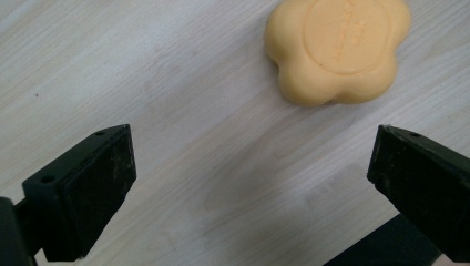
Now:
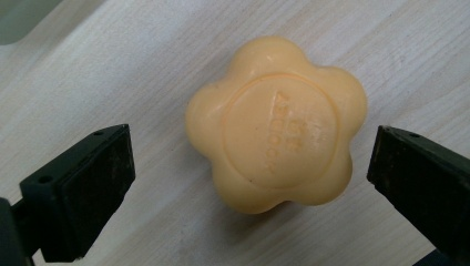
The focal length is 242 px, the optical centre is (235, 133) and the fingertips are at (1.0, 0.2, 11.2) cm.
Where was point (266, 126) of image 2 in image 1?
[336, 23]
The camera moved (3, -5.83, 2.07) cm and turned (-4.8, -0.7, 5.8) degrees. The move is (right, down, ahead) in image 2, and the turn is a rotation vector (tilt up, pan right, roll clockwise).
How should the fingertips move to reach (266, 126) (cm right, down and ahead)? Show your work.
Same point in image 1: (336, 23)
Lens distortion: small
Corrected for the turn = (336, 23) rotated by (4.8, 0.7, -5.8) degrees = (331, -14)
Disparity in y = -14 - 126 = -140 px
Pixels from centre = -14 - 133 = -147 px
Depth = (focal length * move down - pixels from centre * move ahead) / disparity = (242 * (-5.83) - (-147) * 2.07) / (-140) = (-1410.86 - (-304.29)) / (-140) = -1106.57 / (-140) = 7.9 cm
Right of the camera = (x - centre x) * depth / focal length = (266 - 235) * 7.9 / 242 = 1.0 cm
Down from the camera = (y - centre y) * depth / focal length = (126 - 133) * 7.9 / 242 = -0.2 cm
Offset = (right, down, depth) - fingertips = (1.0, -0.2, 7.9) - (1.0, 0.2, 11.2) = (0.0, -0.4, -3.3) cm
If I closed now, would that point be between the fingertips? maybe
